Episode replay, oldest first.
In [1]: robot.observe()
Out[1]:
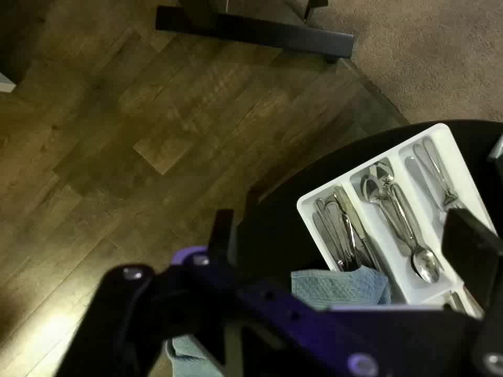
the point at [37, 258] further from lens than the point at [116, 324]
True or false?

true

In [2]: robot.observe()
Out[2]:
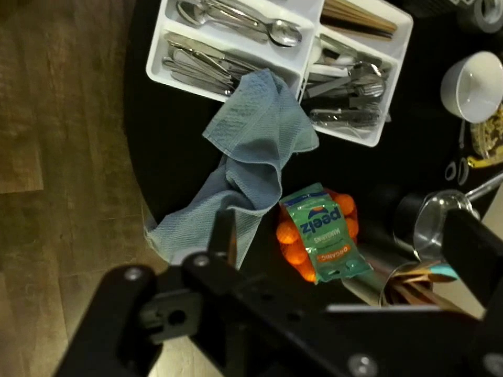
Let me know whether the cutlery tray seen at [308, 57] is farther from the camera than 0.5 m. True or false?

true

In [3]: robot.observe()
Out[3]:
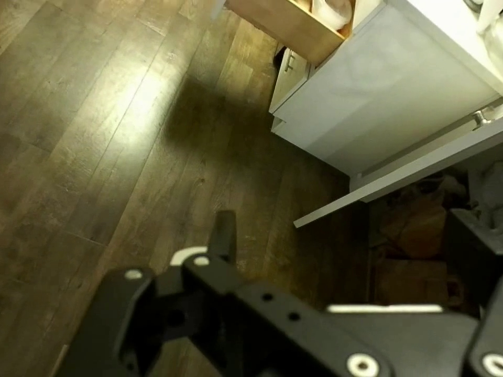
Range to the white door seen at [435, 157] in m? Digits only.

1.17

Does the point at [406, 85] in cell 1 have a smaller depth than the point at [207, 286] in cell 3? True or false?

false

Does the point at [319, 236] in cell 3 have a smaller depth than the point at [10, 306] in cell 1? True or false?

false

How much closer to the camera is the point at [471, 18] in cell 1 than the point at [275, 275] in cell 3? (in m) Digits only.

0.43

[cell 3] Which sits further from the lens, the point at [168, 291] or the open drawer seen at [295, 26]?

open drawer seen at [295, 26]

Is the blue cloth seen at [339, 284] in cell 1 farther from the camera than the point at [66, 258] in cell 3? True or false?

false

